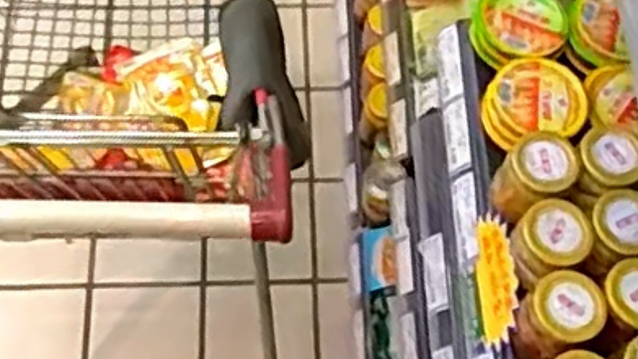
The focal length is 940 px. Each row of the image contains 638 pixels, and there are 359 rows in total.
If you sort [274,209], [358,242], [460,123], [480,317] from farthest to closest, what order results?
[358,242]
[460,123]
[480,317]
[274,209]

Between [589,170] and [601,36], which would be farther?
[601,36]

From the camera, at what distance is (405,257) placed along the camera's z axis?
1.40m

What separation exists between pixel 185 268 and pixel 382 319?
40.2cm

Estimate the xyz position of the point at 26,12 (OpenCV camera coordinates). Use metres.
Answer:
(-0.438, -0.251, 1.403)

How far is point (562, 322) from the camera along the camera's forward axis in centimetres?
82.3

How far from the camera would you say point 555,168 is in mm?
879

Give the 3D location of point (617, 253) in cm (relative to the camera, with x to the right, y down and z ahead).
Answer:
(26.9, 6.7, 85.3)

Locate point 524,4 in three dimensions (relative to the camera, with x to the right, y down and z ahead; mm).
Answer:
(219, -187, 1005)

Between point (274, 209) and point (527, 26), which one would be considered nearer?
point (274, 209)

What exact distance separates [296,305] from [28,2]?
0.70 m

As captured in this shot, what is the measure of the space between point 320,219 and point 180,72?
1.891 ft

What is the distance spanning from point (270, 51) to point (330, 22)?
1013mm

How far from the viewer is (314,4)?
1.97 metres

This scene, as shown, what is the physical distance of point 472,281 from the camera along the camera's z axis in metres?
0.95

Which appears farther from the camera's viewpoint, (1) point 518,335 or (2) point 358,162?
(2) point 358,162

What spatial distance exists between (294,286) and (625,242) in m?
0.94

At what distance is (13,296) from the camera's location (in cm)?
167.5

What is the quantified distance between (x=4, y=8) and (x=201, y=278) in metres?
0.60

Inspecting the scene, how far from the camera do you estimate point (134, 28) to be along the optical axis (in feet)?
4.70

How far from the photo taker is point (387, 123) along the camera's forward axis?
1.55 meters

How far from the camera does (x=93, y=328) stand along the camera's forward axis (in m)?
1.67

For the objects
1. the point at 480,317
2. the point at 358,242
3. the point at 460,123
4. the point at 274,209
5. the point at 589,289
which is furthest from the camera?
the point at 358,242
